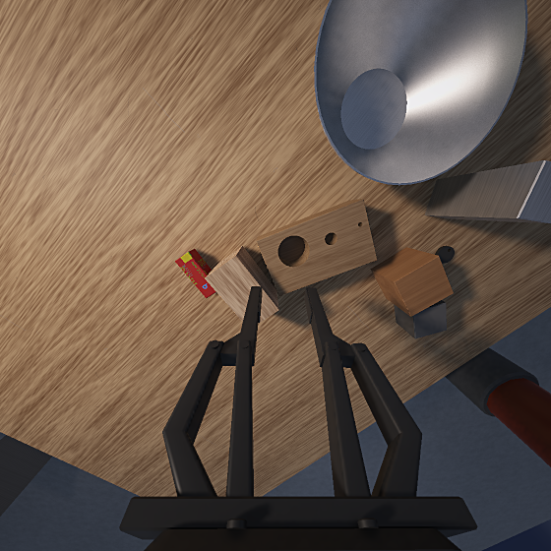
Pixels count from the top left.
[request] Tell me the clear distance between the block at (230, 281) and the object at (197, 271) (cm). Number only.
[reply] 1.0
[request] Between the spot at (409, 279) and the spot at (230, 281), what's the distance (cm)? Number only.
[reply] 18.0
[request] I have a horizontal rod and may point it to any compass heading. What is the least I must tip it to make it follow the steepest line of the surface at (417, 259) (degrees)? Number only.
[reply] 90
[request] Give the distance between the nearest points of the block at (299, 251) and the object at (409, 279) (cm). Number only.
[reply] 2.4
